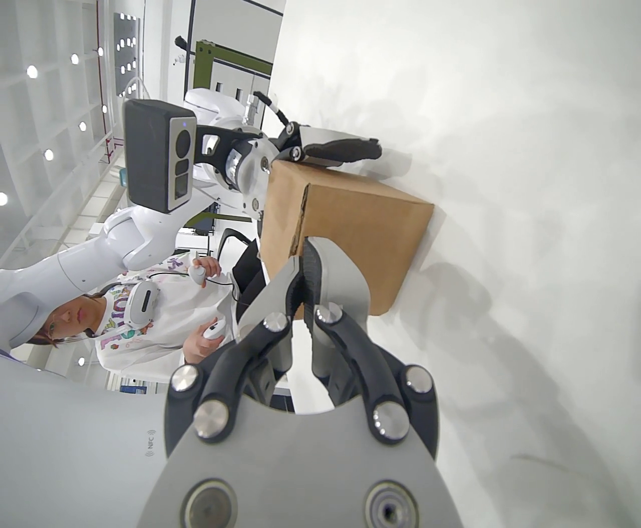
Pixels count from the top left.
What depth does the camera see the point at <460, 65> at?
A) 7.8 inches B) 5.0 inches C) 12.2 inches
B)
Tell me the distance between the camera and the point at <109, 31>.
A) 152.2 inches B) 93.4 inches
A)
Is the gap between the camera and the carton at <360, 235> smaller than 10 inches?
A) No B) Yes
B)
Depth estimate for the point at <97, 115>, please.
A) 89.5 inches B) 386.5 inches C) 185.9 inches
C)
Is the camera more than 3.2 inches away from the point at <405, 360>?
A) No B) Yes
B)
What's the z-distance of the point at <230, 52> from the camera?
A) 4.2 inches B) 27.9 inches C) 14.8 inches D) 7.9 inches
B)
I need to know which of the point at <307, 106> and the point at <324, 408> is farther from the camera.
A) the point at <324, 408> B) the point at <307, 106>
B)
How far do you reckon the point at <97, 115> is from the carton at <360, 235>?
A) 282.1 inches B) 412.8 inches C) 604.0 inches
A)
